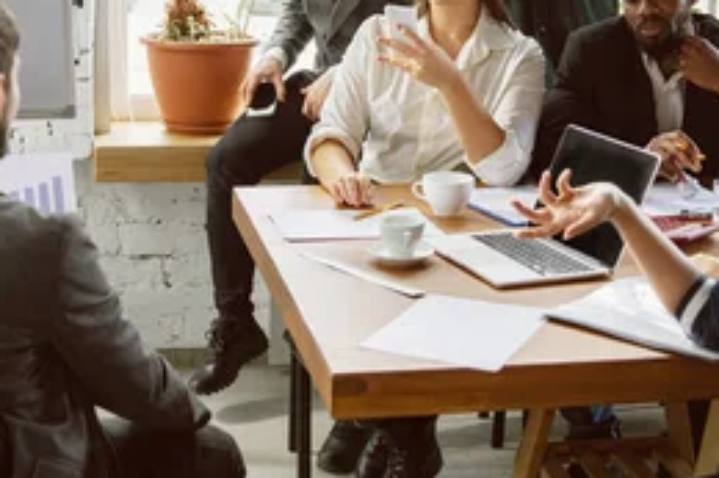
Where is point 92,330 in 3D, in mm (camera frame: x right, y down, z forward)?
(-342, 116, 1832)

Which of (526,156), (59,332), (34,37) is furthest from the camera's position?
(34,37)

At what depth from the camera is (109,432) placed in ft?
7.23

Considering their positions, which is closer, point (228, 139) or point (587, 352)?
point (587, 352)

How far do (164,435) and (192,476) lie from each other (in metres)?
0.08

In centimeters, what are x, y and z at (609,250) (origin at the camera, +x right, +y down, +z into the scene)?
(43, 2, 245)

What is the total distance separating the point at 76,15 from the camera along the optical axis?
13.1ft

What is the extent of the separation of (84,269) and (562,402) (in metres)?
0.68

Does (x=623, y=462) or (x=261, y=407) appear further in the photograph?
(x=261, y=407)

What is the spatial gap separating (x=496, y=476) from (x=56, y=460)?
5.87ft

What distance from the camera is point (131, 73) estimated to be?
14.4ft

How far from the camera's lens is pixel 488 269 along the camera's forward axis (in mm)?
2348

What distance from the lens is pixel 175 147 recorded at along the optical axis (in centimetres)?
399

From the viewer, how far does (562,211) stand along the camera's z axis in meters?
2.22

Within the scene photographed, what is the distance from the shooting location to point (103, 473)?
1.92 m

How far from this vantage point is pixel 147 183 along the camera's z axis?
13.7 feet

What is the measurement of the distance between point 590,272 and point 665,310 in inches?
8.5

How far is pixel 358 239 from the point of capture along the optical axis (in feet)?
8.36

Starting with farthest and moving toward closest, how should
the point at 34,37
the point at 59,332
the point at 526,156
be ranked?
the point at 34,37 > the point at 526,156 > the point at 59,332

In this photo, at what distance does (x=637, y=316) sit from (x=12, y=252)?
937 millimetres

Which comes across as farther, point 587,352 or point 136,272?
point 136,272

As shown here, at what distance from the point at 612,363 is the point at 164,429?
2.14 ft

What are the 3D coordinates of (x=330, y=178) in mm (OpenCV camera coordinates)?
(-61, -128, 2966)
